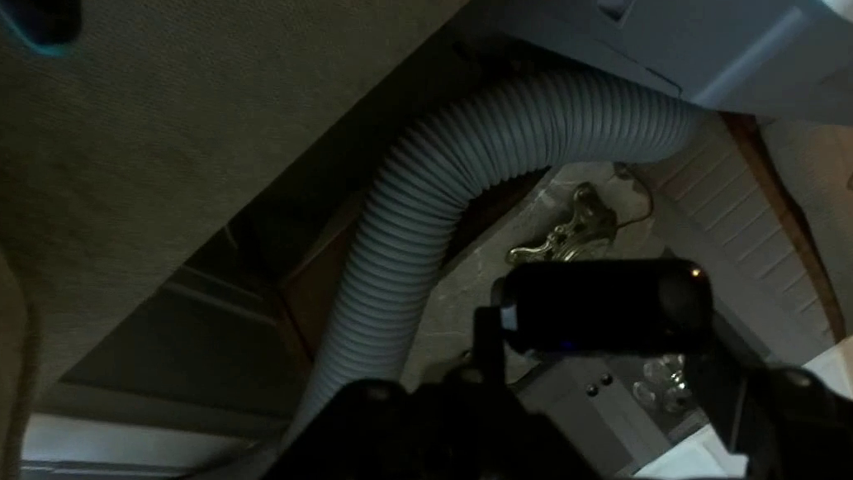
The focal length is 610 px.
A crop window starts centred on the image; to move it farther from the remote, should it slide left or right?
left

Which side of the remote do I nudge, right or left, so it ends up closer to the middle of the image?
right

